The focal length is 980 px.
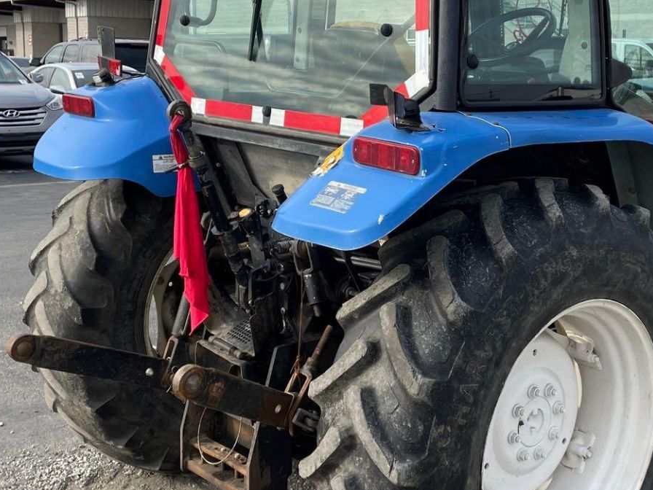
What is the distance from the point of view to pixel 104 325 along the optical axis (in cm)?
368

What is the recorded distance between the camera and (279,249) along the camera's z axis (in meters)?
3.18

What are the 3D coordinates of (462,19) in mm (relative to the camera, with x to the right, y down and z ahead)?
(383, -639, 2723)

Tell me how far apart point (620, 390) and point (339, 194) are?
120 cm

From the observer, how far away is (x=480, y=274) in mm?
2489

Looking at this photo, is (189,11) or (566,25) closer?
(566,25)

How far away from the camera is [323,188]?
2.61 meters

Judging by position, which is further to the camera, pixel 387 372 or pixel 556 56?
pixel 556 56

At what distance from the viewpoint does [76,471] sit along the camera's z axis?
422 centimetres

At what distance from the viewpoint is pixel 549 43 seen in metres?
2.99

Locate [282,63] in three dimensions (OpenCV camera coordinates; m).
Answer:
(-0.14, -0.60, 3.26)

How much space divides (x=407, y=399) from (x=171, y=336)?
1.41m

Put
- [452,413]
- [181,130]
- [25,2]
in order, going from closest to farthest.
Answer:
[452,413], [181,130], [25,2]

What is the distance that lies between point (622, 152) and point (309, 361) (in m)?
1.22

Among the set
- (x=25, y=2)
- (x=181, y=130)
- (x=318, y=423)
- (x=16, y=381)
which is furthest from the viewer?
(x=25, y=2)

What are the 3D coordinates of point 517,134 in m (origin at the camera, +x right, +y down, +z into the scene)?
(0.52, -0.30, 2.64)

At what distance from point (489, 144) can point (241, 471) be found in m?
1.31

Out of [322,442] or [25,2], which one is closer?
[322,442]

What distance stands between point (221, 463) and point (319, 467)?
755mm

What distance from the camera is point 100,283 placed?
3.63 metres

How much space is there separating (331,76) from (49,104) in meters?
12.0

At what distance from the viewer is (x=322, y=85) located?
10.3 feet

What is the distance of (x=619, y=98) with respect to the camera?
3.18 m
